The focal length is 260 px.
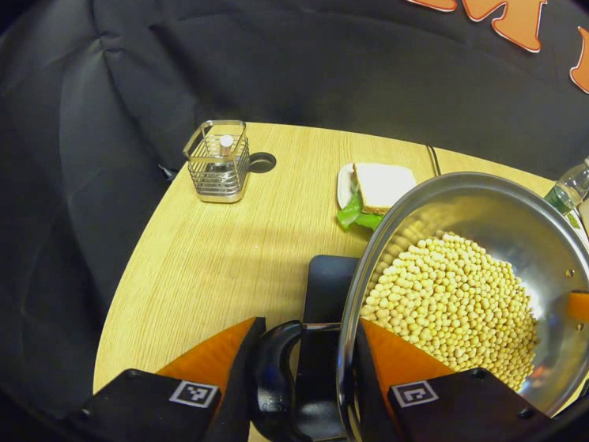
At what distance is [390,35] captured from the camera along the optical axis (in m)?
0.294

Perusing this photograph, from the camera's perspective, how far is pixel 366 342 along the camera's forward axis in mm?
108

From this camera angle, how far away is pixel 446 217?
18.8 centimetres

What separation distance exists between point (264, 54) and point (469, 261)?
1.569 feet

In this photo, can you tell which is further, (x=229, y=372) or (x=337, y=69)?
(x=337, y=69)

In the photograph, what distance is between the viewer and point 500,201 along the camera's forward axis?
0.549 ft

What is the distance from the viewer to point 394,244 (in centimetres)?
18.2

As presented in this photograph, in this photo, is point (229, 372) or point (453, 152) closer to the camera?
point (229, 372)

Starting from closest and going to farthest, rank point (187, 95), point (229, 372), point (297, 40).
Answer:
1. point (229, 372)
2. point (297, 40)
3. point (187, 95)

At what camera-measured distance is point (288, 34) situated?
0.323 metres

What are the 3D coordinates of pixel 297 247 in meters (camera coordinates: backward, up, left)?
(-0.315, -0.037, -0.004)

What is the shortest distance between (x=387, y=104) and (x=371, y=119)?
57 mm

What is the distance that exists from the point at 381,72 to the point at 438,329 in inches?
18.11

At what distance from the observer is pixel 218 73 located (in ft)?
1.351

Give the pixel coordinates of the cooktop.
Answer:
[326, 283]

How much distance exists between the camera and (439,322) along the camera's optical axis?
0.518 feet

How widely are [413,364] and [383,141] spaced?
495mm

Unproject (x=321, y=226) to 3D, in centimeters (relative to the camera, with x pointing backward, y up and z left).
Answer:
(-33.6, -0.9, -3.6)
